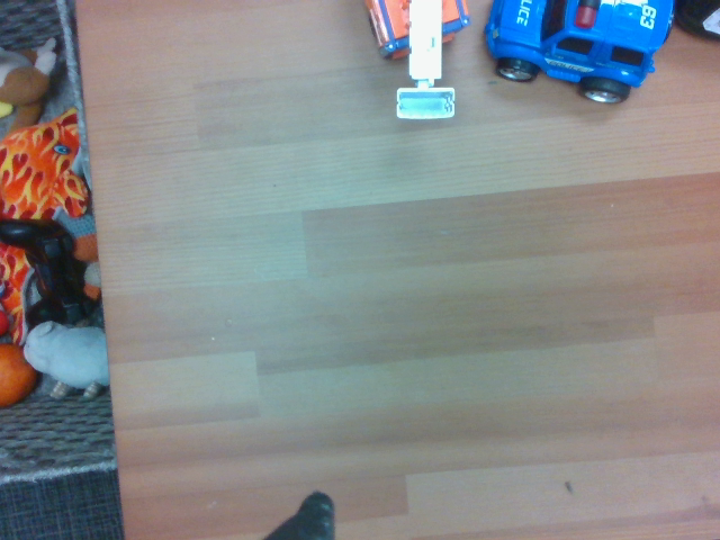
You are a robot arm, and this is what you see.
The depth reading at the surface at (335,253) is 41 cm.
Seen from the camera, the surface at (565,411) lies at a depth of 41 cm.
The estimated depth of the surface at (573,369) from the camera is 41 cm.
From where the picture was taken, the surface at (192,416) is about 41 cm away.
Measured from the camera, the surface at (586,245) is 41 cm away.
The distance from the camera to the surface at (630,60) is 38 cm.
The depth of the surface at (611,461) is 41 cm.
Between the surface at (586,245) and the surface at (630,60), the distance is 11 cm.
